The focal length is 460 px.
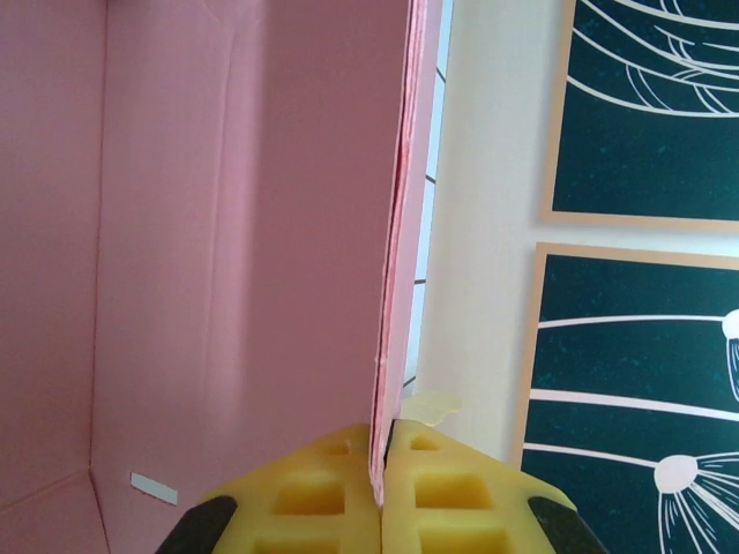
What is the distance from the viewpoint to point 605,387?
1.447ft

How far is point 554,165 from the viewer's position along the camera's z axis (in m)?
0.453

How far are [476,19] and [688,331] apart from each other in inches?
14.73

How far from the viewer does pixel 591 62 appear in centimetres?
43.7

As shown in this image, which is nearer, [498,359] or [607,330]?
[607,330]

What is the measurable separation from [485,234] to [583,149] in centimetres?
12.4

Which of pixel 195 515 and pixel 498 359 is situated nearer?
pixel 195 515

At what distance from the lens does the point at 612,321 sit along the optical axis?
43.7 cm

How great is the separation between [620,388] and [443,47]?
14.70 inches

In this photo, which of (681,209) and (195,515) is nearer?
(195,515)

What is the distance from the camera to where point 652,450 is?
42.7 cm

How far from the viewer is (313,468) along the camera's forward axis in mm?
72

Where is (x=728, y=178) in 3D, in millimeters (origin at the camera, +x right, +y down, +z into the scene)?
(317, -92, 399)

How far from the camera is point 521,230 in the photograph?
1.530 feet

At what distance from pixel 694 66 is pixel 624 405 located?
31.8cm

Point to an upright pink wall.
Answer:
(398, 231)

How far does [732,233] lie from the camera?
0.399 metres

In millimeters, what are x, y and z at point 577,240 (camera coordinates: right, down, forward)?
(205, -41, 447)
